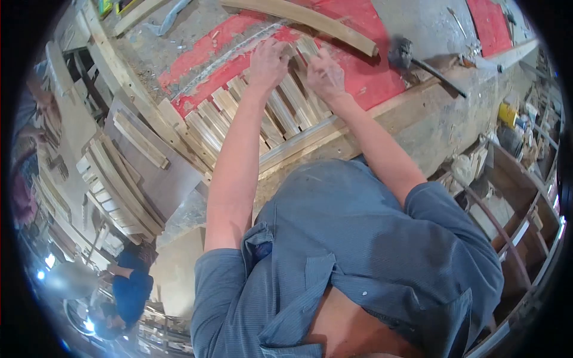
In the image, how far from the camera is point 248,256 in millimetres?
252

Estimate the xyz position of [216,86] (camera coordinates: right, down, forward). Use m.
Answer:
(-0.195, -0.229, 0.410)

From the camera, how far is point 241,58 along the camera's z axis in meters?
0.38

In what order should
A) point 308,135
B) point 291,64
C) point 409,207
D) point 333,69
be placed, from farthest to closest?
point 308,135 > point 291,64 > point 333,69 > point 409,207

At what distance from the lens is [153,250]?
819mm

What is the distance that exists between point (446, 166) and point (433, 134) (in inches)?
33.02

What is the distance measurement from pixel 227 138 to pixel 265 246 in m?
0.20

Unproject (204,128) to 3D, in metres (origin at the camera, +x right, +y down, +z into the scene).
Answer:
(-0.243, -0.127, 0.461)

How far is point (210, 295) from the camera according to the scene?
0.634 ft

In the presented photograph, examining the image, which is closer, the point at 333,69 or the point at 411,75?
the point at 333,69

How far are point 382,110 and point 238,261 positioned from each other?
51.4 centimetres

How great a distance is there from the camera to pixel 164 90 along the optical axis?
384 millimetres

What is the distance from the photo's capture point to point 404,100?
17.33 inches

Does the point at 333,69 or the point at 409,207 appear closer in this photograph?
the point at 409,207

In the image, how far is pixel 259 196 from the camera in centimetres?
57.7

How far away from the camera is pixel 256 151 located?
1.104 ft

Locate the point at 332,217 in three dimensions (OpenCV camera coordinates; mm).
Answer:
(56, 59, 244)

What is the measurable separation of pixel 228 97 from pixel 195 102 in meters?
0.10

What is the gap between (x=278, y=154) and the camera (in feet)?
1.73

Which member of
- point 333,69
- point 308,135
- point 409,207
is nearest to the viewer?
point 409,207

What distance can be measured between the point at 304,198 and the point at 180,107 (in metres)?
0.42

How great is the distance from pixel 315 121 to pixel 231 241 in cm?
37.9
